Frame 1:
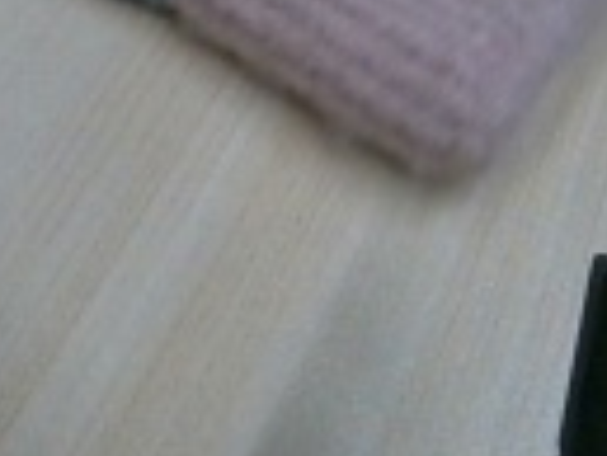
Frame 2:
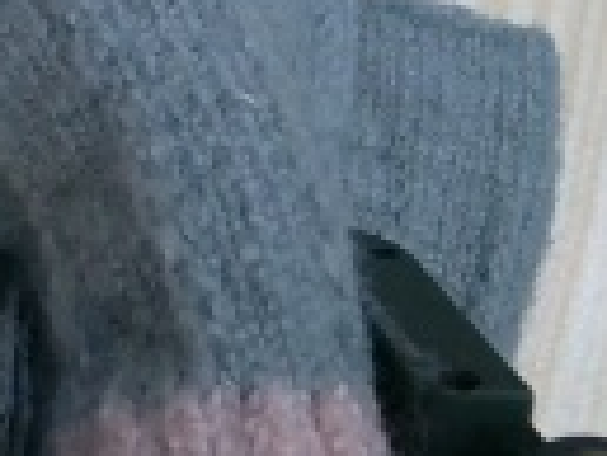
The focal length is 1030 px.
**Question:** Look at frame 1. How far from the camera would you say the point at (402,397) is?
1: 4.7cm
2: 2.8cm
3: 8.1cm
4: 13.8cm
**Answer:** 4: 13.8cm

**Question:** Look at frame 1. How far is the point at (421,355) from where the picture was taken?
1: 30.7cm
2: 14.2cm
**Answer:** 2: 14.2cm

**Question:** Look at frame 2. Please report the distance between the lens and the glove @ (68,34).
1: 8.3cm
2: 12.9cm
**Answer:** 1: 8.3cm

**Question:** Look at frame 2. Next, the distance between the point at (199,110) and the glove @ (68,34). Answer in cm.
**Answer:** 1.3cm.

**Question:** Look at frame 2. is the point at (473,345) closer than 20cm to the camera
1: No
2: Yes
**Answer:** 2: Yes

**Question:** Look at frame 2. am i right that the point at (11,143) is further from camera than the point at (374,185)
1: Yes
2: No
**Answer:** 2: No

